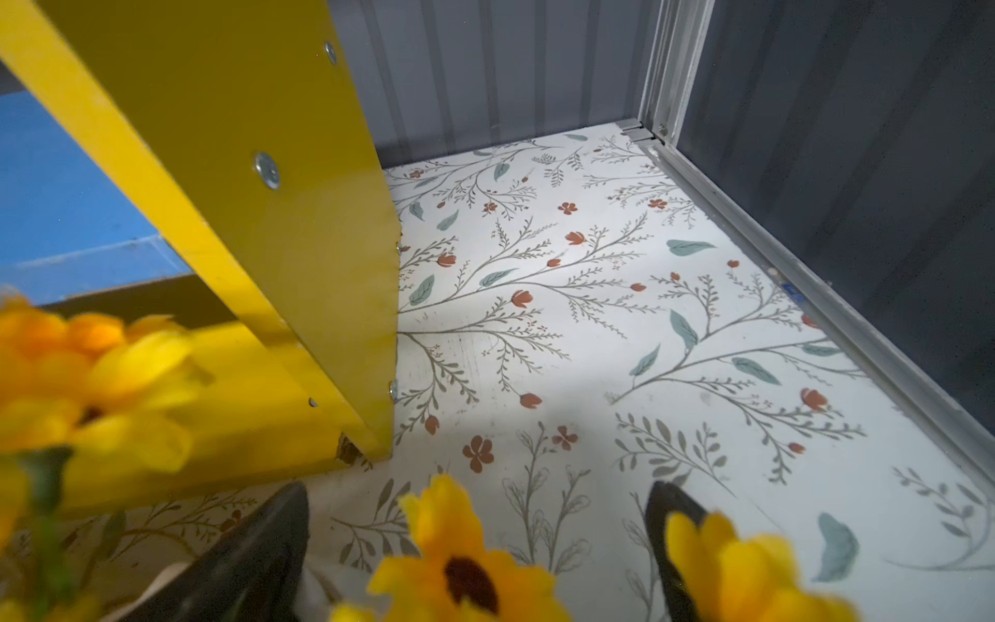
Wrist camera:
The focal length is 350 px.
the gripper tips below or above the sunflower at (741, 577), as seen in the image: above
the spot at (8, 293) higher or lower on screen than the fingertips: higher
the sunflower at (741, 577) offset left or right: right: 5cm
